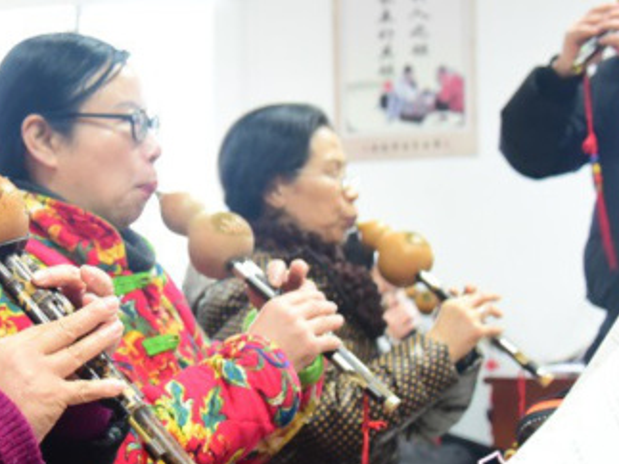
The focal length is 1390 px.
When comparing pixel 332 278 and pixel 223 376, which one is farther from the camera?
pixel 332 278

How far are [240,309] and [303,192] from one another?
406 mm

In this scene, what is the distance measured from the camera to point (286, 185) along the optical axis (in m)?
2.63

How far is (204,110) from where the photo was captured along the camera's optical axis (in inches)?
203

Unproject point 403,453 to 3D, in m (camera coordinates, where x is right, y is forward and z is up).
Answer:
(0.20, 3.10, -0.48)

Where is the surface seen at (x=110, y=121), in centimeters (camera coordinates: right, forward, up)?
(-25, 177, 14)

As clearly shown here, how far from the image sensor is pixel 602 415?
869 millimetres

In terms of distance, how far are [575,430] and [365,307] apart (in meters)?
1.43

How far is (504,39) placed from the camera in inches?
188

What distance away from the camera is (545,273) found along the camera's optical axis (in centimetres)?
471

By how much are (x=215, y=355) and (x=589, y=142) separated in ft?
4.71

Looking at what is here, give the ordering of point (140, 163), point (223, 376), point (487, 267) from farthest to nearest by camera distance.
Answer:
point (487, 267) → point (140, 163) → point (223, 376)

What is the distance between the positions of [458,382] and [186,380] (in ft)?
3.39

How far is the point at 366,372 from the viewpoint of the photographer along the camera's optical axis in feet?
6.26

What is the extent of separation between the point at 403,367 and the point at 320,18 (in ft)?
9.73

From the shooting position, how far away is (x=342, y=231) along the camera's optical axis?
105 inches

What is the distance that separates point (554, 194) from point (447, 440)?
148 centimetres

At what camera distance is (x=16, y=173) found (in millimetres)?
1773

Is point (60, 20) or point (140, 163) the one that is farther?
point (60, 20)

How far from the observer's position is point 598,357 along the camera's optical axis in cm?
127

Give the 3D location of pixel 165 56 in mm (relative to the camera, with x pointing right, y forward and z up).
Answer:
(-539, 5229, 660)

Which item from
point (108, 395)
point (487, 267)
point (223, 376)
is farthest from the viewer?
point (487, 267)
